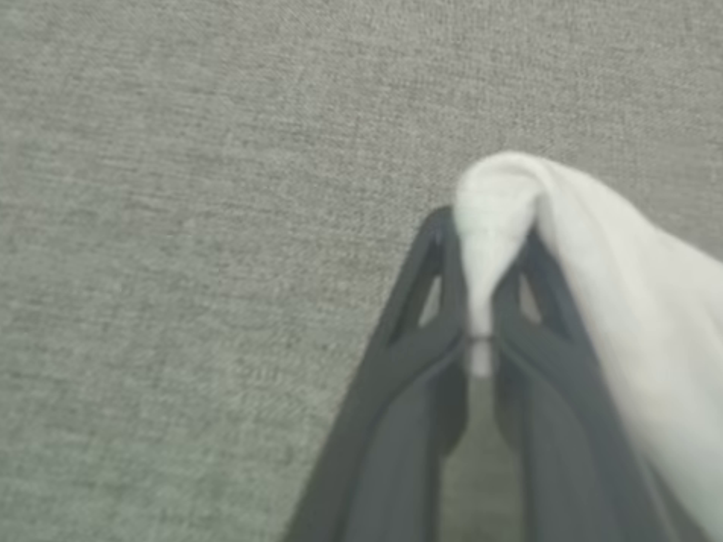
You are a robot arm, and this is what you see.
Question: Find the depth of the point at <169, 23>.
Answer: ~6.8 in

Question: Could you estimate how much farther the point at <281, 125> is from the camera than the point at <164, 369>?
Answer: ~1.0 in

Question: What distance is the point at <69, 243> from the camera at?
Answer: ~5.6 in

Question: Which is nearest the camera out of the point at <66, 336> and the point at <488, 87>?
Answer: the point at <66, 336>

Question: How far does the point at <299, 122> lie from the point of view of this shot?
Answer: ~6.2 in

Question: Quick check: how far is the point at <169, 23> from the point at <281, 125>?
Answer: ~1.6 in

